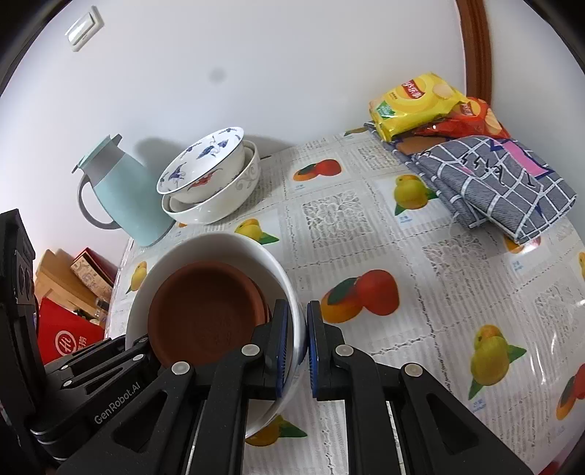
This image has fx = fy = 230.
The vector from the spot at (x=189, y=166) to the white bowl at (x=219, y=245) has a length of 34.5 cm.
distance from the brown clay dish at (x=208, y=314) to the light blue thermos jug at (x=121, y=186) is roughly 35.5 cm
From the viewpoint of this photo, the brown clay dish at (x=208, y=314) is 12.4 cm away.
